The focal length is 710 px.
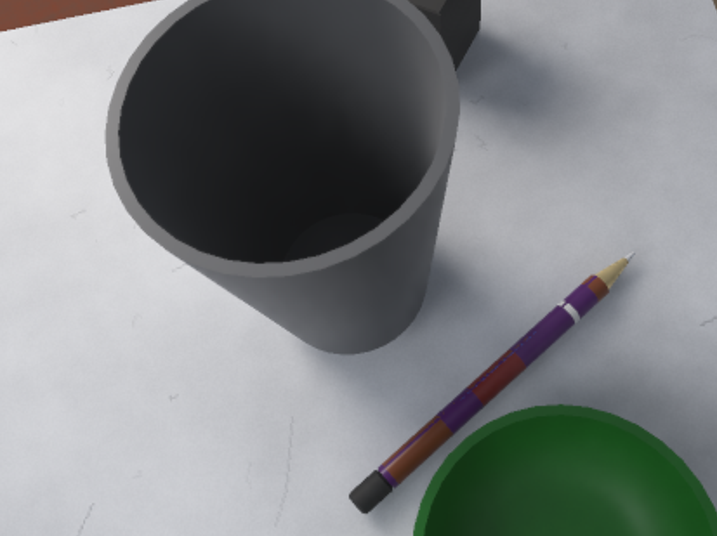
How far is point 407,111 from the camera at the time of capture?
0.623 ft

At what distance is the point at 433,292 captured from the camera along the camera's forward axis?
0.804ft

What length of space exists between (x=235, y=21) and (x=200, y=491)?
0.14m

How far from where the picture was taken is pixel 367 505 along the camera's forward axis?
21.4 cm

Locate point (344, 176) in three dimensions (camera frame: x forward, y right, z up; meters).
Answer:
(0.237, -0.004, 0.030)

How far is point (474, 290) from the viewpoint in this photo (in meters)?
0.24

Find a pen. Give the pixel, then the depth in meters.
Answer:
(485, 387), 0.222 meters

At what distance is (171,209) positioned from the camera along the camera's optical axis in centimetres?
17.5

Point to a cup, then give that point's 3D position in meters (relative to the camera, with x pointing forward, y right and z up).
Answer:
(294, 148), at (0.222, -0.019, 0.036)

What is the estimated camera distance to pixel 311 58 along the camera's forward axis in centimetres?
19.2

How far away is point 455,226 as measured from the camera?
253mm

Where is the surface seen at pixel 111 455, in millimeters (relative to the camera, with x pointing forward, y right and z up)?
(239, -82, -63)

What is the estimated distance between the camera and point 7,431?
0.812ft
